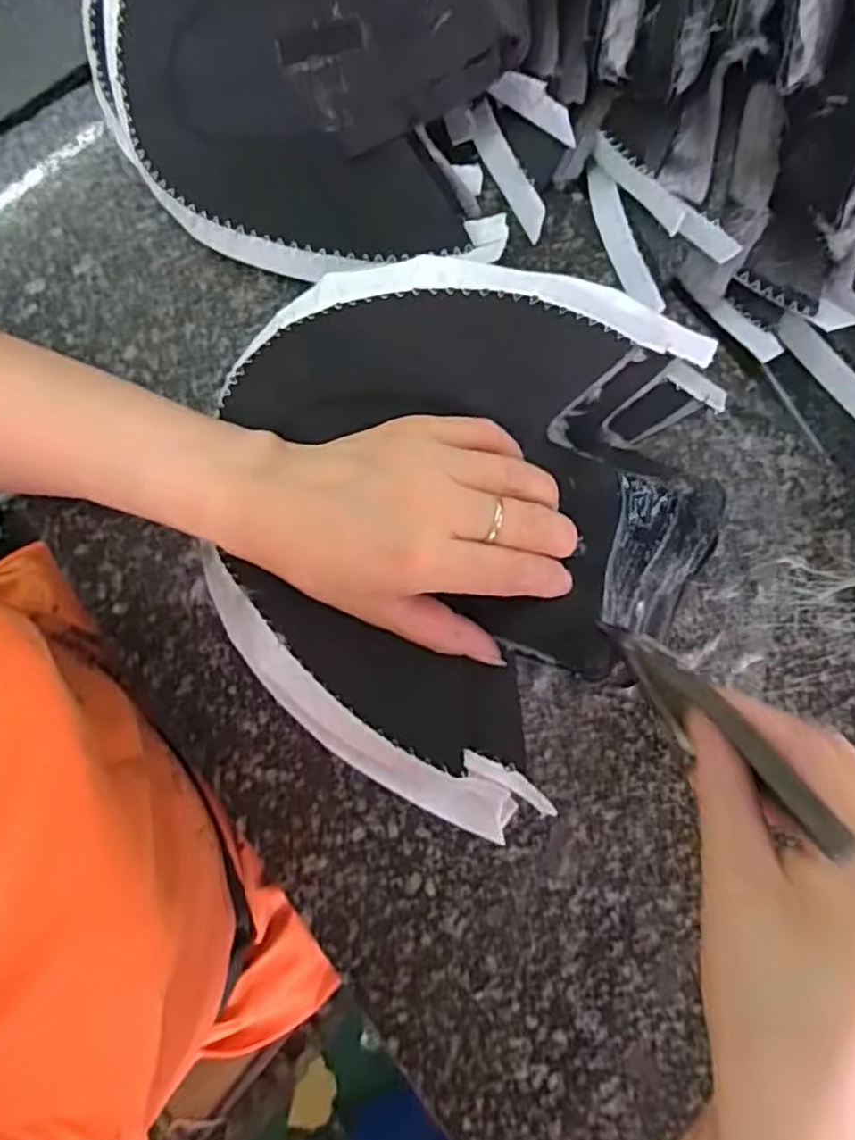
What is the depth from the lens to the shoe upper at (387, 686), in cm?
32.5
